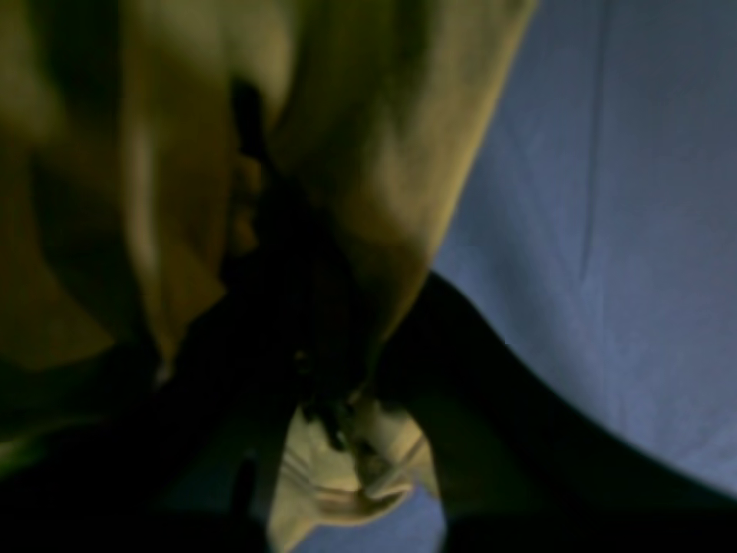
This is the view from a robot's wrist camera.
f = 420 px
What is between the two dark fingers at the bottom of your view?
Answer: part of the crumpled cloth
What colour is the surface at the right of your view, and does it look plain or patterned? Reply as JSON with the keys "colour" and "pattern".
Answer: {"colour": "blue-grey", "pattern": "plain"}
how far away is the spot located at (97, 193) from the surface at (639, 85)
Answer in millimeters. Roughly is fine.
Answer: 206
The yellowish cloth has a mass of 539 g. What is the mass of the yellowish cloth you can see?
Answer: The yellowish cloth has a mass of 539 g.
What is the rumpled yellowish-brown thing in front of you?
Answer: a piece of fabric
